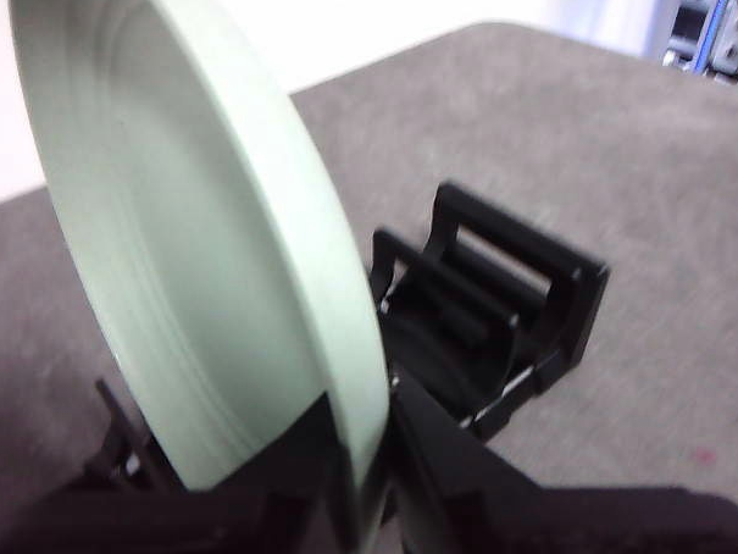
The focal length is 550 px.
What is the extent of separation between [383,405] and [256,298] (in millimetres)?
74

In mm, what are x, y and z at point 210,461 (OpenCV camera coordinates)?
(-57, 66, 201)

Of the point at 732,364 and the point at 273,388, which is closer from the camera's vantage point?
the point at 273,388

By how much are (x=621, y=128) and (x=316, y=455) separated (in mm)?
544

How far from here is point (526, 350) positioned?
0.998 feet

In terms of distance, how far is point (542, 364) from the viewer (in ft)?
1.00

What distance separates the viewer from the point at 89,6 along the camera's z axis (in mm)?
151

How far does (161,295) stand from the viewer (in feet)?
0.67

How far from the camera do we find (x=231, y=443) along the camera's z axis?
0.650 ft

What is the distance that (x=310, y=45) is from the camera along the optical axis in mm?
614

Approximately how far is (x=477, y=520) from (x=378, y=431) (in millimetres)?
37

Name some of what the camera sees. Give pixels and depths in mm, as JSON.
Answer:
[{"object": "rack", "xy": [493, 309], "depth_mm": 270}, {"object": "green plate", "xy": [205, 245], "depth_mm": 172}]

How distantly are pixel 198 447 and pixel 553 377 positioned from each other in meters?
0.20

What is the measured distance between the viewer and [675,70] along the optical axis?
631 mm

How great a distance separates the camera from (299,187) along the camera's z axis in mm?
84

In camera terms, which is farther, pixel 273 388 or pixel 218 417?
pixel 218 417

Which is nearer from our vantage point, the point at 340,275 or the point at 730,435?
the point at 340,275

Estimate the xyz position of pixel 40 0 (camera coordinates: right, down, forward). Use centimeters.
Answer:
(-9.2, -7.7, 15.5)
